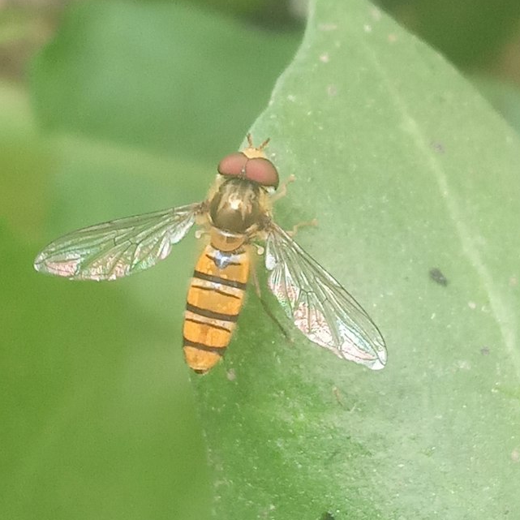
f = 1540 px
Please give distance of pixel (433, 86) from the fly on leaf at (226, 264). Answer in millimeters.
12 millimeters
How far away does the fly on leaf at (226, 264) sit from the point where this was shot?
(A) 392 millimeters (B) 216 millimeters (C) 119 millimeters (D) 66 millimeters
D
How far apart, point to point, are pixel (43, 291) and pixel (420, 502)?
(A) 43 millimeters (B) 24 millimeters (C) 13 millimeters
B
Determine whether pixel (43, 291) is positioned at a distance of less than 40 millimeters from the camera.
(A) No (B) Yes
A
Range to pixel (444, 204)?
(A) 60 millimeters (B) 28 millimeters
A
So how far away from us is pixel (420, 502) in this picture?
(A) 103 millimeters (B) 56 millimeters
B
What's the distance to pixel (433, 86) from the camera position?
(A) 116 millimeters (B) 63 millimeters
B
